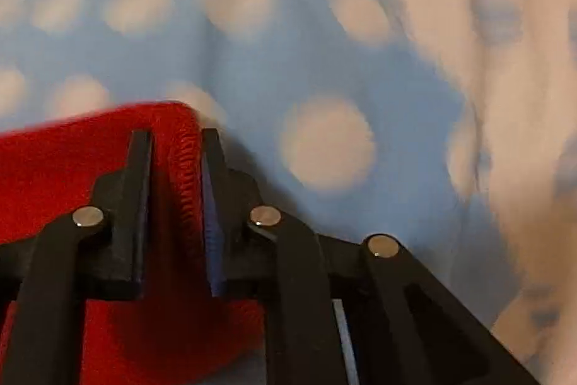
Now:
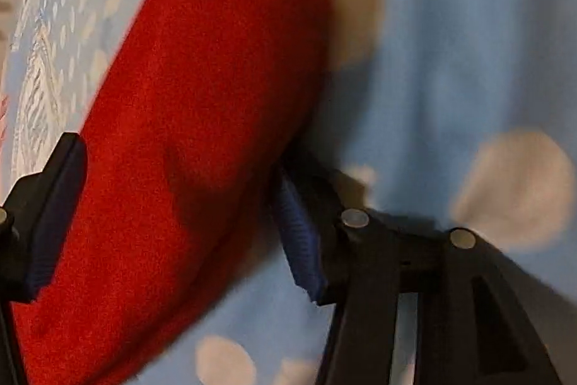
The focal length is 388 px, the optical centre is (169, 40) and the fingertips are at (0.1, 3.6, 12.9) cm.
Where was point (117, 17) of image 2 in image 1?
out of view
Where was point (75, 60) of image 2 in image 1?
out of view
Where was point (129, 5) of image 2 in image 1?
[16, 39]
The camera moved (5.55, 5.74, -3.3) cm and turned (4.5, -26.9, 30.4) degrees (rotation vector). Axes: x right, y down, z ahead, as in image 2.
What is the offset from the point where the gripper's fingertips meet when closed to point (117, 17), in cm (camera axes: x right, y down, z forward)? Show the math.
Match in image 1: out of view, so can't triangulate
Depth: about 27.5 cm
Right of the camera = (x - centre x) * depth / focal length = (117 - 169) * 27.5 / 388 = -3.7 cm
Down from the camera = (y - centre y) * depth / focal length = (17 - 40) * 27.5 / 388 = -1.6 cm
From the fingertips = (right, down, depth) - fingertips = (-3.7, -1.6, 27.5) - (0.1, 3.6, 12.9) = (-3.8, -5.2, 14.6) cm
Between the fingers? no
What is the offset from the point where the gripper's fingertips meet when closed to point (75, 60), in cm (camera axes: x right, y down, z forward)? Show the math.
Match in image 1: out of view, so can't triangulate
Depth: about 37.6 cm
Right of the camera: about -9.3 cm
Down from the camera: about 2.0 cm
From the fingertips = (right, down, depth) - fingertips = (-9.3, 2.0, 37.6) - (0.1, 3.6, 12.9) = (-9.4, -1.6, 24.7) cm
Between the fingers? no
